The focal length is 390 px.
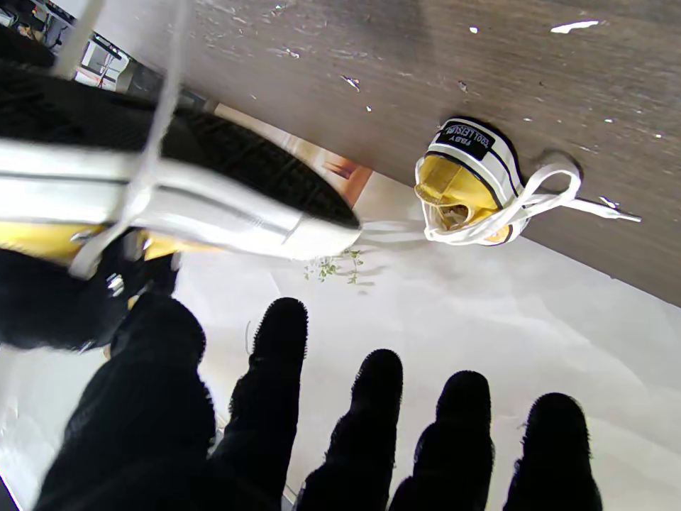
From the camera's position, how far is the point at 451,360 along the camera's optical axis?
581mm

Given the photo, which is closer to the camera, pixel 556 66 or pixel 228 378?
pixel 556 66

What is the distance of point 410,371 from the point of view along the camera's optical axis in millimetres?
604

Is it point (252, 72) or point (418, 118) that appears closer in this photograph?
point (418, 118)

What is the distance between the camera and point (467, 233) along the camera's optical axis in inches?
14.05

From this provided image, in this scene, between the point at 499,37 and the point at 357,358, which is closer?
the point at 499,37

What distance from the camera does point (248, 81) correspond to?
1.824 feet

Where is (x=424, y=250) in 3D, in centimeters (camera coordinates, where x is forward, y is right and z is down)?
(62.1, 13.4, -0.6)

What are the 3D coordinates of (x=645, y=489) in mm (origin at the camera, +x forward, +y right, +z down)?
(462, 376, 288)

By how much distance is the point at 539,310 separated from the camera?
0.549m

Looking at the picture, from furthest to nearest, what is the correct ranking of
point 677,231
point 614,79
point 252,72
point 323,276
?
point 323,276 > point 252,72 > point 677,231 > point 614,79

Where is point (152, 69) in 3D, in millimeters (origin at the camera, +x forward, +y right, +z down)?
(847, -406, -400)

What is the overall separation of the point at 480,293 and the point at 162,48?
0.634 m

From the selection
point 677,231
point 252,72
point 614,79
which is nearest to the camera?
point 614,79

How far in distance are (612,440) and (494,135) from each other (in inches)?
17.73

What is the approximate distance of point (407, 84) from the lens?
12.11 inches

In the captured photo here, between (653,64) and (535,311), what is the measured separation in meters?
0.443

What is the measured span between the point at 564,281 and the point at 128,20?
2.439 feet

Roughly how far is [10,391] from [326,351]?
899 millimetres

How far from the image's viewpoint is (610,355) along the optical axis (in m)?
0.512

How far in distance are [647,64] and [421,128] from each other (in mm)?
223

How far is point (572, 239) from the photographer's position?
45.6cm

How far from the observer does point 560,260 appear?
54.8 centimetres
